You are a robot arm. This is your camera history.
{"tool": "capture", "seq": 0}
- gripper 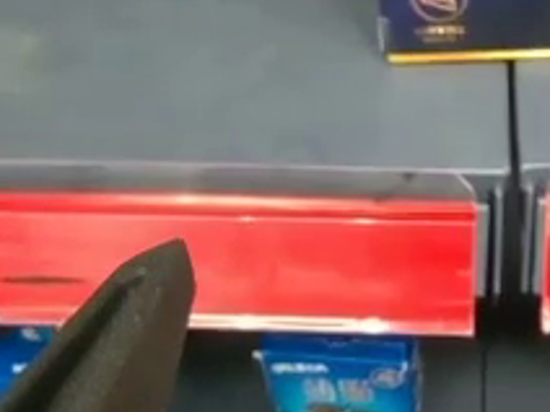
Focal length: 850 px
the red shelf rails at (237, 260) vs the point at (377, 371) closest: the red shelf rails at (237, 260)
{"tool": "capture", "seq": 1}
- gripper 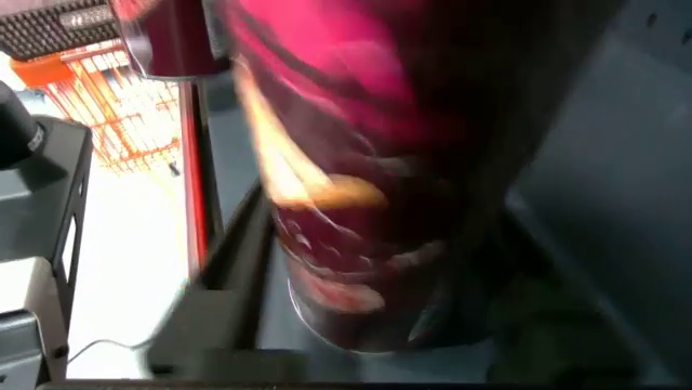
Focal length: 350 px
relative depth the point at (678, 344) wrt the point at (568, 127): -6.6 centimetres
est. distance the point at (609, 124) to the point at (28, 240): 47.0 centimetres
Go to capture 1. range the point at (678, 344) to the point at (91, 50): 79.2 centimetres
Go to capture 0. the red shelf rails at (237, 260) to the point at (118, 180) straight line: 4.1 centimetres
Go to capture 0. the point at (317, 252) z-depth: 25.5 centimetres
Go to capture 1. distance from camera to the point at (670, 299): 15.6 centimetres
